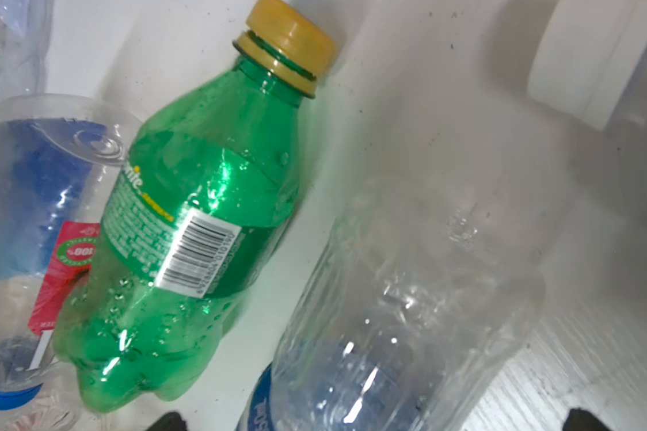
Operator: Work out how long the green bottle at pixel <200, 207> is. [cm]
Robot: 16.6 centimeters
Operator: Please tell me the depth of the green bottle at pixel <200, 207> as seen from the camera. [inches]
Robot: 5.1 inches
